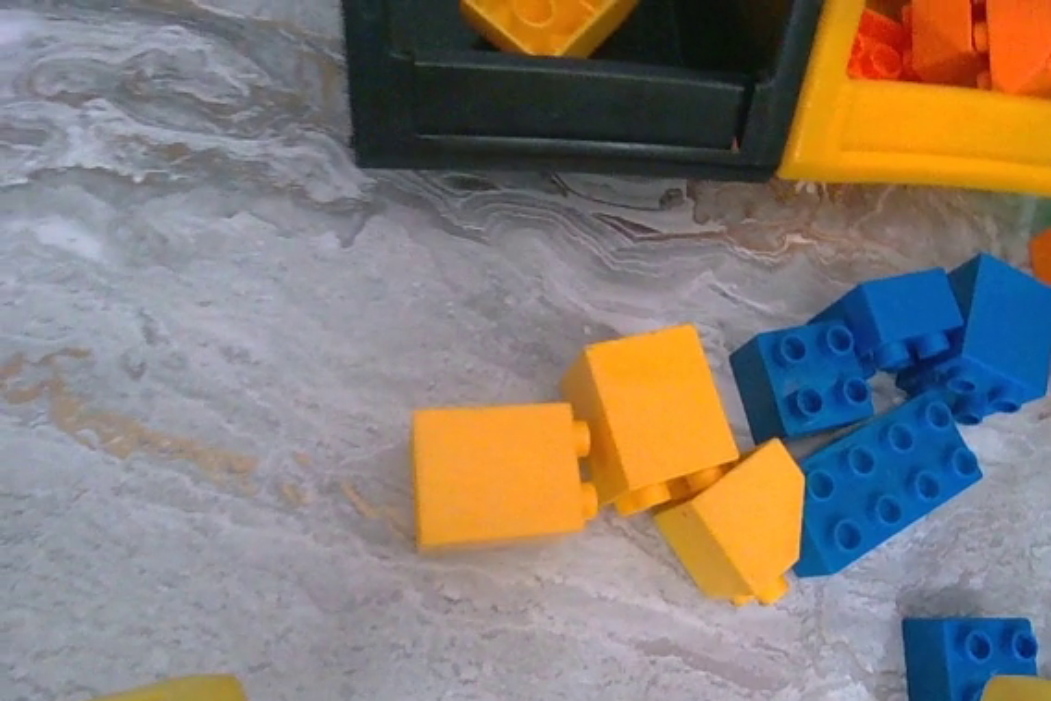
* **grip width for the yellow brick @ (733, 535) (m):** 0.038
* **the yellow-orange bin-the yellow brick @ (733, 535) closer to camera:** yellow brick
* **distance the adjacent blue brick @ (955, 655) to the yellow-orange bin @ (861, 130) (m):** 0.155
